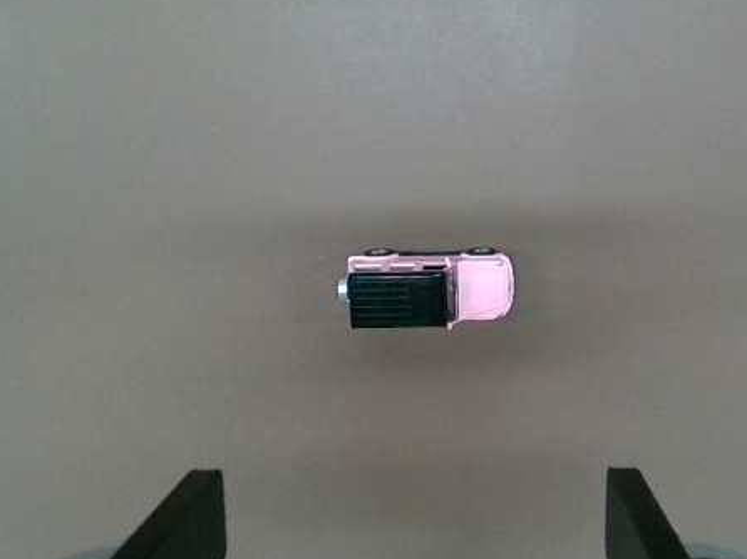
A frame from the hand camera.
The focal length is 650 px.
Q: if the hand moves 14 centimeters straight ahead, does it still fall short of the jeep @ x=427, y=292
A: yes
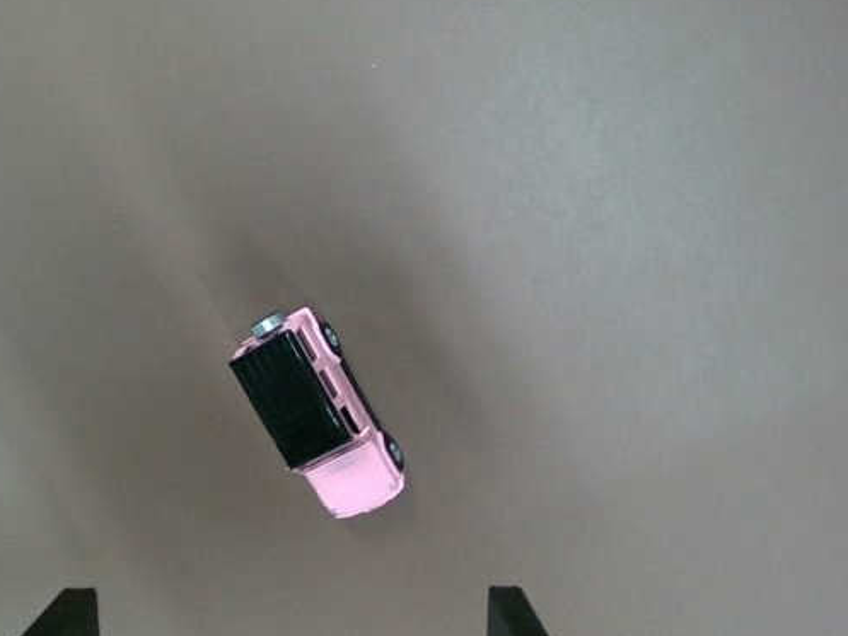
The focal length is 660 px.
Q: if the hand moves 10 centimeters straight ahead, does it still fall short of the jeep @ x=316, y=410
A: yes
